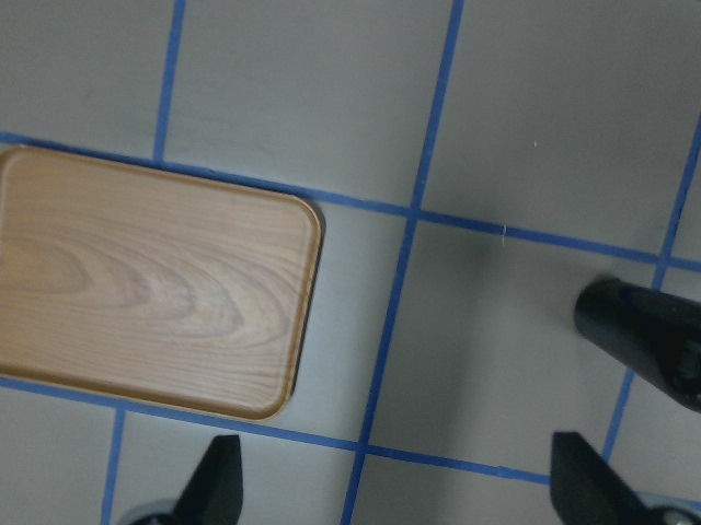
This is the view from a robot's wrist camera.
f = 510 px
Query: Could you estimate how far point (349, 83) is from the camera?
Result: 46.0cm.
Query: Check whether the distance from the camera to point (448, 365) is below 20cm.
Result: No.
Query: Checking: how far is point (668, 162) from point (578, 173)?
Result: 8.4cm.
Query: what depth is point (668, 162) at
Result: 46.9cm.
Query: What distance separates point (460, 156) from the camera?
Result: 46.9cm.
